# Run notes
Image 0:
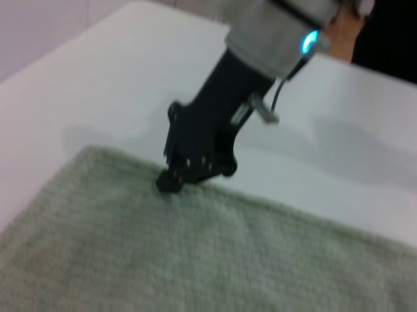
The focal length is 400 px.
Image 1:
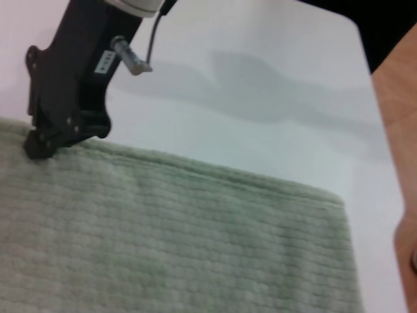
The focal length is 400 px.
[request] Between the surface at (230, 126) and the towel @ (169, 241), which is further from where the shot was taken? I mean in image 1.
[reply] surface at (230, 126)
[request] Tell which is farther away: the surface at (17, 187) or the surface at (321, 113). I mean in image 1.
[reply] surface at (321, 113)
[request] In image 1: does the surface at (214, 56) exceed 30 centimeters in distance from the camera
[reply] yep
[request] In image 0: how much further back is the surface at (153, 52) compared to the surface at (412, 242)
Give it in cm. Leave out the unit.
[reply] 19.6
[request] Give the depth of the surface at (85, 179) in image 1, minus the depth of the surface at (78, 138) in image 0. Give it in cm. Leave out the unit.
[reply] -9.5
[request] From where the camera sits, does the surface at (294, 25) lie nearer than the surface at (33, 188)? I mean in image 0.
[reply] yep
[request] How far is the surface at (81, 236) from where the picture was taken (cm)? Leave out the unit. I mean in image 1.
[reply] 28.9
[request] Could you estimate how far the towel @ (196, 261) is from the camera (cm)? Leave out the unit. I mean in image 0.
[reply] 32.3
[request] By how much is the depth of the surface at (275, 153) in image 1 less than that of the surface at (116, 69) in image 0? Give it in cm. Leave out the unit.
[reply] 12.5
